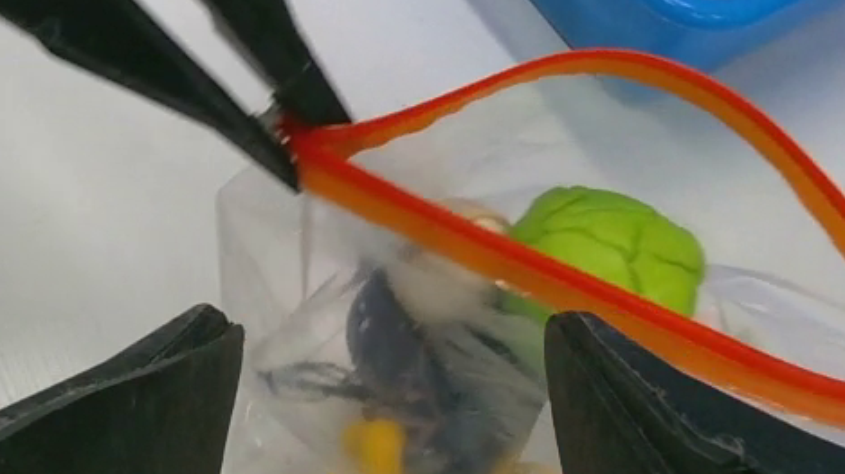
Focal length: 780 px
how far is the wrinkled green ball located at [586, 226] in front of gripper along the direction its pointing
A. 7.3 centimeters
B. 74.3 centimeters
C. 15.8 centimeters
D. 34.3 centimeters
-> A.
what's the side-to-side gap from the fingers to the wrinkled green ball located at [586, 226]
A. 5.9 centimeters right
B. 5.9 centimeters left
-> A.
